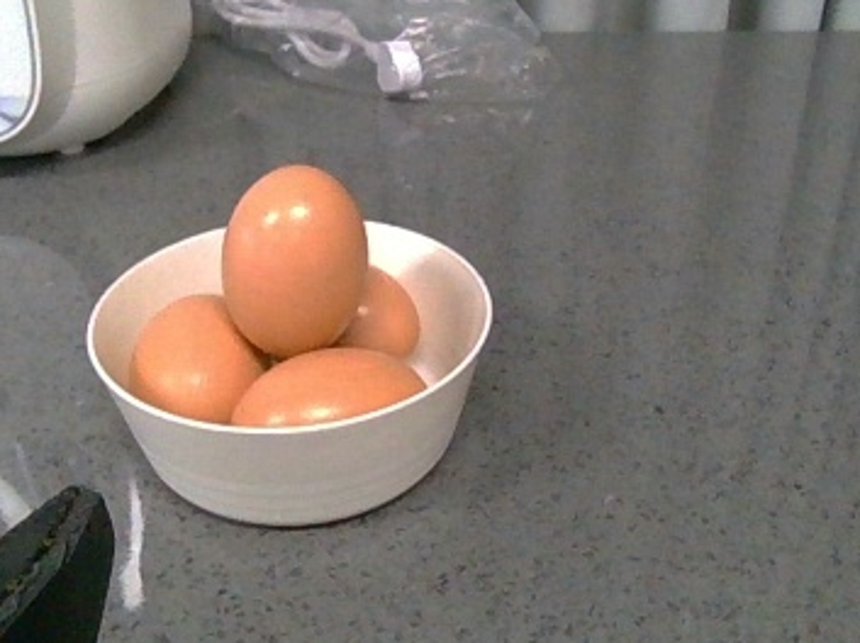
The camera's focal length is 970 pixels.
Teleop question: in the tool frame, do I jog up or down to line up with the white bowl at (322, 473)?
down
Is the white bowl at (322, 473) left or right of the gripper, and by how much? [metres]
left 0.031 m
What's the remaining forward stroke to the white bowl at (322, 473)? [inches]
4.7 in
